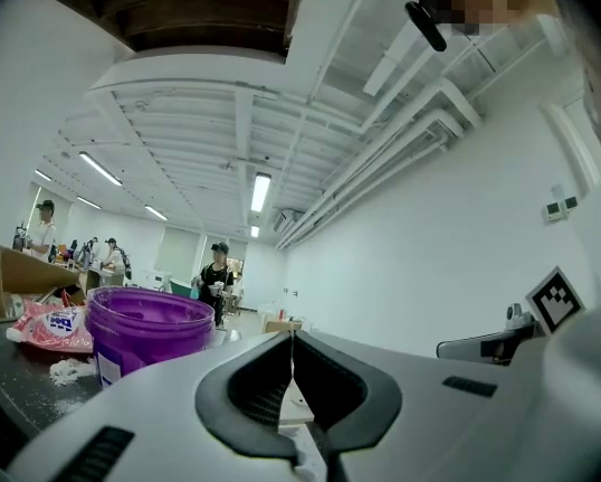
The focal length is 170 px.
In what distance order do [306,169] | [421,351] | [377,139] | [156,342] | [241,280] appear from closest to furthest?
[156,342] < [421,351] < [377,139] < [306,169] < [241,280]

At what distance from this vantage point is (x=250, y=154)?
6.805 feet

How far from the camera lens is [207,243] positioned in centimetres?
434.6

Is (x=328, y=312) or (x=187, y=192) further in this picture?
(x=187, y=192)

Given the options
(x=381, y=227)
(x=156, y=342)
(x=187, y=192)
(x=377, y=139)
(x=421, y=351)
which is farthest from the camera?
(x=187, y=192)

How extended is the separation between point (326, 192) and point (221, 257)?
4.962 ft

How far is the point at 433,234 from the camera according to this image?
1.161m

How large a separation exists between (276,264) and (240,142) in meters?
3.910

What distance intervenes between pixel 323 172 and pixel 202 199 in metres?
2.923

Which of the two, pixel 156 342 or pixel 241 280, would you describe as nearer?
pixel 156 342

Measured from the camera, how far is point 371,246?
74.36 inches

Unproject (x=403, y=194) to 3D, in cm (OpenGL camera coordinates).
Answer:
(104.0, 47.5, -154.5)

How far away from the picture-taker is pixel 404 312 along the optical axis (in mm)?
1241

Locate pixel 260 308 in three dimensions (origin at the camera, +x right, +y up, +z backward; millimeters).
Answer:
(-1193, -2046, -4808)

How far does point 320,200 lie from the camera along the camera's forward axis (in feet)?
7.703

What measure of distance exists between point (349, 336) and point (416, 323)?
3.039 ft

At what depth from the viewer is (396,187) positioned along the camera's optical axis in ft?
5.447

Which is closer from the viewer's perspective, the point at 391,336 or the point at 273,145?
the point at 391,336

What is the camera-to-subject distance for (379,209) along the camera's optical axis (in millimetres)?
1875

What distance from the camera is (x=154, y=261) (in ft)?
11.825

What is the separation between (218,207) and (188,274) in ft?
6.701

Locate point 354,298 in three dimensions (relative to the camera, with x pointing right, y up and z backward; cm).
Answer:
(66.3, -68.6, -194.3)

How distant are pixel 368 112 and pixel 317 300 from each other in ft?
8.933
